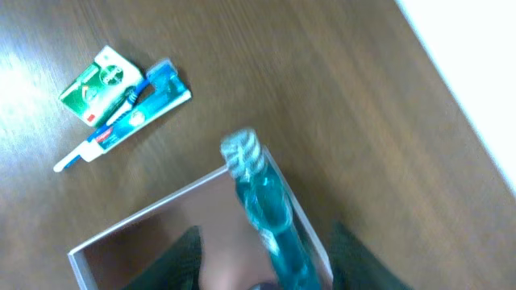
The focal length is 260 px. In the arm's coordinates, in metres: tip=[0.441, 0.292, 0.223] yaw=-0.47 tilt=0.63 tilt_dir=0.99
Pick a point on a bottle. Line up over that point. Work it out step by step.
Bottle: pixel (260, 188)
Going straight down, the gripper lands at: (241, 209)
Gap right in the picture ~ 0.014 m
Gap up in the picture ~ 0.022 m
Picture right, in the arm's axes = (cos(yaw), sin(yaw)) = (cos(-0.47), sin(-0.47)) = (0.892, -0.453)
Picture up, in the arm's axes = (-sin(yaw), cos(yaw)) = (0.453, 0.892)
Move = gap right * picture right + gap up * picture up = 0.014 * (0.892, -0.453) + 0.022 * (0.453, 0.892) = (0.022, 0.013) m
Target = tip + move = (0.441, 0.292) + (0.022, 0.013) = (0.463, 0.305) m
Distance to move = sqrt(0.022**2 + 0.013**2) = 0.026 m
Already lined up (within 0.02 m)? 0.026 >= 0.02, so no
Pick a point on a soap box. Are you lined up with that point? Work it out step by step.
Soap box: pixel (93, 96)
Going straight down, the gripper lands at: (241, 209)
Gap right in the picture ~ -0.177 m
Gap up in the picture ~ 0.129 m
Picture right, in the arm's axes = (cos(yaw), sin(yaw)) = (cos(-0.47), sin(-0.47)) = (0.892, -0.453)
Picture up, in the arm's axes = (-sin(yaw), cos(yaw)) = (0.453, 0.892)
Move = gap right * picture right + gap up * picture up = -0.177 * (0.892, -0.453) + 0.129 * (0.453, 0.892) = (-0.099, 0.195) m
Target = tip + move = (0.441, 0.292) + (-0.099, 0.195) = (0.342, 0.487) m
Distance to move = sqrt((-0.099)**2 + 0.195**2) = 0.219 m
Lined up (within 0.02 m)? 0.219 >= 0.02, so no
